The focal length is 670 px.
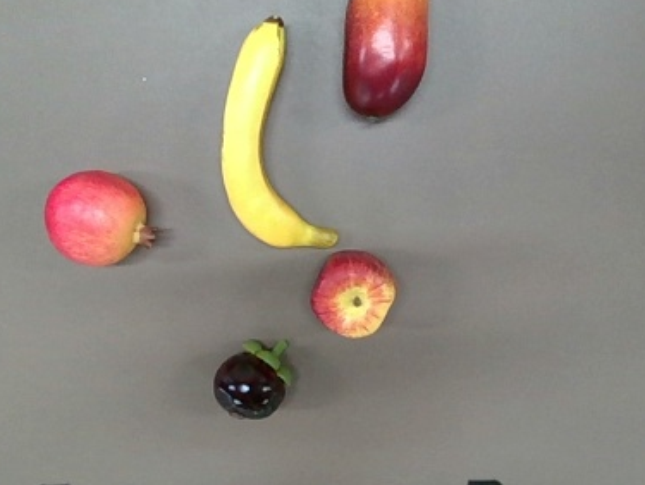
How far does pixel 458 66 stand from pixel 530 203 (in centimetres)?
13.1

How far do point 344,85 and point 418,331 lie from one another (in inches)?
8.88

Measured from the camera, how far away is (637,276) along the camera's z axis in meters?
0.58

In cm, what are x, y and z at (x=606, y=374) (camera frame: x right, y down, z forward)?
(25.6, 11.9, 60.1)

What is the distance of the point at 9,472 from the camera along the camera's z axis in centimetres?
62.8

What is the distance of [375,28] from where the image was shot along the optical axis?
48.9 cm

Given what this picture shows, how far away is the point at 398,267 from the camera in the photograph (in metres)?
0.58

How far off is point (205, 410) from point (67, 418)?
5.11 inches

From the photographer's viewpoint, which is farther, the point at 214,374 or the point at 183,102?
the point at 214,374

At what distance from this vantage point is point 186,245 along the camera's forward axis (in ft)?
1.90

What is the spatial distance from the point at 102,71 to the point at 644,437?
0.58m

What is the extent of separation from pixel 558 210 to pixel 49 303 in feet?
1.49

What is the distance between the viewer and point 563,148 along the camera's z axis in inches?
22.01

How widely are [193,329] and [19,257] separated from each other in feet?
0.54

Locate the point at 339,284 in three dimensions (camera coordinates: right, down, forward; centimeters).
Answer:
(1.3, 3.3, 52.1)

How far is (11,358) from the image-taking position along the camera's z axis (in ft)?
1.98

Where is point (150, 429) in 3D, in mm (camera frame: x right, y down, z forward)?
(-160, 174, 617)

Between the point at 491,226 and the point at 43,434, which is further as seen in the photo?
the point at 43,434

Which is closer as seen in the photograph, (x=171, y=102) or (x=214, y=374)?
(x=171, y=102)

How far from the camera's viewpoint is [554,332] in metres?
0.59

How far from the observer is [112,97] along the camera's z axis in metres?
0.55
